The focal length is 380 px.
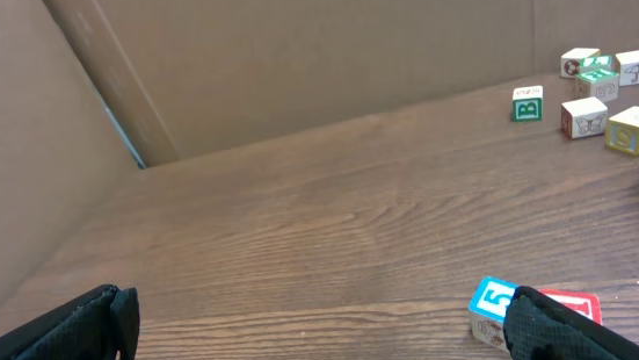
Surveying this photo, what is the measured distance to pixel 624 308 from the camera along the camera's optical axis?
0.241 m

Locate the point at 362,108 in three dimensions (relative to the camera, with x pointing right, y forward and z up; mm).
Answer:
(72, 636, 120)

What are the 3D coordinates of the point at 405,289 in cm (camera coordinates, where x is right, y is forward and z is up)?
(6.8, 30.4, -8.7)

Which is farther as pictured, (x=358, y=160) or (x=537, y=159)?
(x=358, y=160)

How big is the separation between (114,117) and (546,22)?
79.1 centimetres

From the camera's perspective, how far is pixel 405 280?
0.311 metres

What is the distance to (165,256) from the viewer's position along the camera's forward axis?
455 mm

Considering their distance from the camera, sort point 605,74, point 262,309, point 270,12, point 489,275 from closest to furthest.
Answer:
point 489,275 → point 262,309 → point 605,74 → point 270,12

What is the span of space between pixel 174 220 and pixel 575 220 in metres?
0.464

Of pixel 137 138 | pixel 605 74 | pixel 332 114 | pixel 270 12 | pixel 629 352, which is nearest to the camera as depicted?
pixel 629 352

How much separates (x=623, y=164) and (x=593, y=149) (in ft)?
0.111

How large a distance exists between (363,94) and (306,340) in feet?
1.412

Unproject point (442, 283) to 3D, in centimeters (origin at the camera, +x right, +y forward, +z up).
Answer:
(9.6, 29.8, -8.1)

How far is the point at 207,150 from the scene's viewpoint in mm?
764

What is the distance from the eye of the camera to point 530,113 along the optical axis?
448 millimetres

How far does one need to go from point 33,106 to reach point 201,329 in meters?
0.513

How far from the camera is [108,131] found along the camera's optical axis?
749mm

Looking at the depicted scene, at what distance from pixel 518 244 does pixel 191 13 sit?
0.576 meters

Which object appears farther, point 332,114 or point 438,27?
point 332,114

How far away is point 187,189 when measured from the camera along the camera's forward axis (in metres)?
0.597

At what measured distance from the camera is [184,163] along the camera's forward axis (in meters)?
0.704

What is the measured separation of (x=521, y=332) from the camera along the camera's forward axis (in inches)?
3.50

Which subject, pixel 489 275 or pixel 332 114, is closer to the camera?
pixel 489 275
